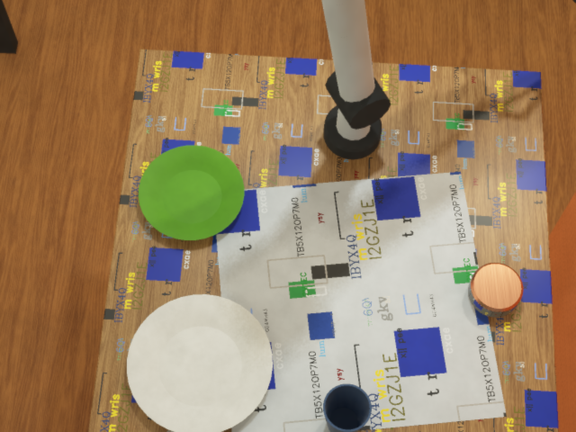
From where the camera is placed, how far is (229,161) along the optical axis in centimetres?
180.6

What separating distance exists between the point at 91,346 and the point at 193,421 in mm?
1064

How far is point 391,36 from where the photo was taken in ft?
9.95

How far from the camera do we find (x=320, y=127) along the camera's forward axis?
73.33 inches

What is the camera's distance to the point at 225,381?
1.67 meters

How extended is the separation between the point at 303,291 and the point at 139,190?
1.067ft

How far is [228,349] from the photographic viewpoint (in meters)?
1.69

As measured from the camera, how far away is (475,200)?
180.9 centimetres

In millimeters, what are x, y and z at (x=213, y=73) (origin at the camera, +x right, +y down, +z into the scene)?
(-133, -256, 1905)

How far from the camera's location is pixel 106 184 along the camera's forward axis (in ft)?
9.26

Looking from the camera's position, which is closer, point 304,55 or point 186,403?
point 186,403

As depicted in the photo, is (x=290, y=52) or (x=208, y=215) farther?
(x=290, y=52)

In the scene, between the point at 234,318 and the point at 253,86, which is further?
the point at 253,86

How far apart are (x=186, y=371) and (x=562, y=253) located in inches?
44.38

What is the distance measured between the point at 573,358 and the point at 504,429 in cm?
72.1

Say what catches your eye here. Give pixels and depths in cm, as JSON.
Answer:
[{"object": "plate", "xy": [199, 364], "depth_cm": 167.6}]

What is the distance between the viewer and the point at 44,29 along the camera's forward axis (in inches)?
119.00

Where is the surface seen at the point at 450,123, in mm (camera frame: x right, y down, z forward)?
(287, -163, 1870)
